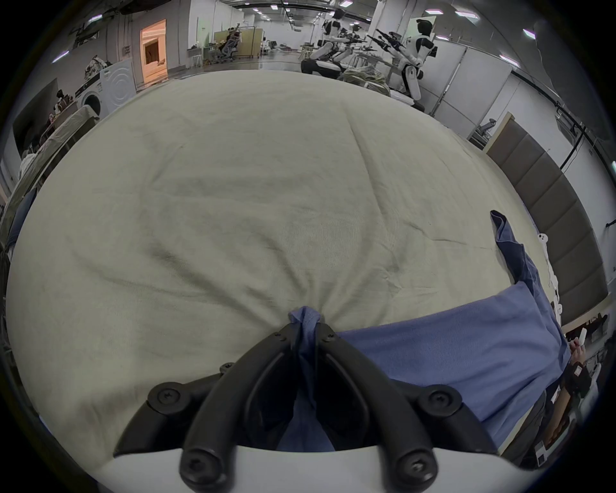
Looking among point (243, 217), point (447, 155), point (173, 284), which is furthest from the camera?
point (447, 155)

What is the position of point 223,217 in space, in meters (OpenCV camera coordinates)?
(-0.062, -0.022, 0.123)

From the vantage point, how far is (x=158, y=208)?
116 millimetres

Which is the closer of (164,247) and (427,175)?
(164,247)

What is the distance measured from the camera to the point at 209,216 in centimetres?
12.1

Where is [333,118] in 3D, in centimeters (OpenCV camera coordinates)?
(4.1, -21.0, 24.9)

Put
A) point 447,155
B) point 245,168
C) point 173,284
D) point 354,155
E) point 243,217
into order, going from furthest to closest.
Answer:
1. point 447,155
2. point 354,155
3. point 245,168
4. point 243,217
5. point 173,284

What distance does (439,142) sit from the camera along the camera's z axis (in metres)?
0.36

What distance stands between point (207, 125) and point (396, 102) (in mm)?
737

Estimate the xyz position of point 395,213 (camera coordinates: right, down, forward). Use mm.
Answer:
(82, -32, 158)

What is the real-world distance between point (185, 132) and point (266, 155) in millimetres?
137

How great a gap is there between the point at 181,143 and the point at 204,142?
3.3 centimetres

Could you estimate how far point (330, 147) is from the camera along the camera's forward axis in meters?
0.20

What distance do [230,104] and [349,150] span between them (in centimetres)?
23.0

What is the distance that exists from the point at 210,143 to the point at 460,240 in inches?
12.16

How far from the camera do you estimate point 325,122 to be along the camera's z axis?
23.5 cm

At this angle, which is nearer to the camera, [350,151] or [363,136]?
[350,151]

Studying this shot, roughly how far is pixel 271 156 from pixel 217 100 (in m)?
0.25

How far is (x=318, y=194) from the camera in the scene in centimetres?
15.0

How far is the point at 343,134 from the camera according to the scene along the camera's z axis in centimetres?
22.2

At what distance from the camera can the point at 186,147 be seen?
159 millimetres

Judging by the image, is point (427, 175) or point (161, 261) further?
point (427, 175)

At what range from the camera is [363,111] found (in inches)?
12.18
